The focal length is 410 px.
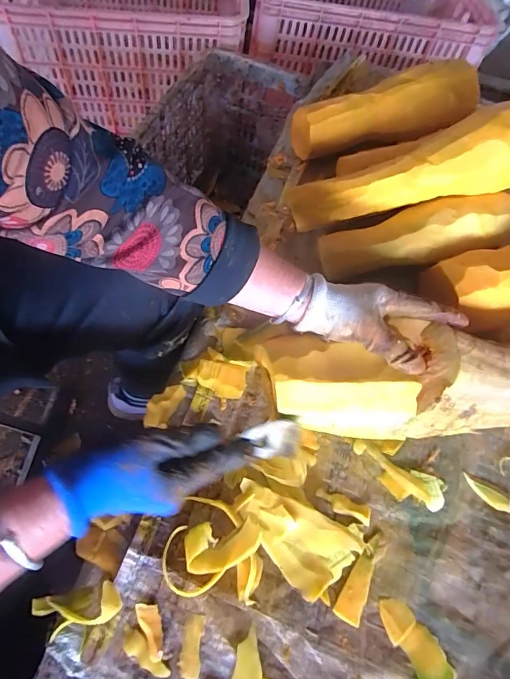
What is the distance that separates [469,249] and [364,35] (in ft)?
1.991

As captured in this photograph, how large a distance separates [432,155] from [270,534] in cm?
46.5

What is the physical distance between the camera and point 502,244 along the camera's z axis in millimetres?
534

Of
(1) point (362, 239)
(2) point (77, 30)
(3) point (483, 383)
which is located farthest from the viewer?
(2) point (77, 30)

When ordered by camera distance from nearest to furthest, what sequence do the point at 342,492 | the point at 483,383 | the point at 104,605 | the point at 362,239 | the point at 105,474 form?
the point at 105,474
the point at 104,605
the point at 483,383
the point at 342,492
the point at 362,239

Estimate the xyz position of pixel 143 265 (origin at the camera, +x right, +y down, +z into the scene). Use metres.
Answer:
(-0.093, -0.062, 0.334)

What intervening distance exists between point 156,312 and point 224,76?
0.640 m

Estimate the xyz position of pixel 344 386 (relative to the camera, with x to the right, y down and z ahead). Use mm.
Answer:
(79, 40, 387)

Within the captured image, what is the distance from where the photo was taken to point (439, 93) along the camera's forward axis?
1.981 feet

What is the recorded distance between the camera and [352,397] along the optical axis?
388 mm

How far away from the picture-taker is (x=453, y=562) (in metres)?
0.460

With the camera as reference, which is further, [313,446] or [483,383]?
[313,446]

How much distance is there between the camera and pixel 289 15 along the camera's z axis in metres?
0.810

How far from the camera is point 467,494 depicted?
486mm

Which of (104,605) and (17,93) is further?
(104,605)

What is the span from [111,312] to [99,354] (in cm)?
44.3

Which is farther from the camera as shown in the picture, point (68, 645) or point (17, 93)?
point (68, 645)

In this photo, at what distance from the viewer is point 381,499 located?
47.3cm

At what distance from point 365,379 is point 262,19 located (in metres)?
0.831

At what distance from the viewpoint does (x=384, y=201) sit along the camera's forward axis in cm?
52.2

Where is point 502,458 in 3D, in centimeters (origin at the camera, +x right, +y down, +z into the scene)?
(27.6, 13.1, 50.5)

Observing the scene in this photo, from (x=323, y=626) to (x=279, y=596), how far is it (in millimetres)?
47

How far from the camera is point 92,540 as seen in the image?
0.422 m
